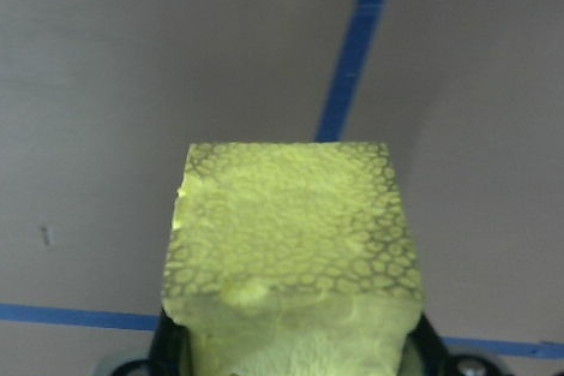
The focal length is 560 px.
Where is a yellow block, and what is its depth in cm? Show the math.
Position in the image: (293, 249)
Endpoints: (163, 273), (419, 273)
Size in the image = 419 - 163 = 256 px
True size ≈ 5.8 cm
Distance from the camera = focal length * true size / size in the image = 560 * 5.8 / 256 = 12.7 cm
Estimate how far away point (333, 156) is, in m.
0.158
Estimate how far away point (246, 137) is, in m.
0.210
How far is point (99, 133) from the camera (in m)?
0.205
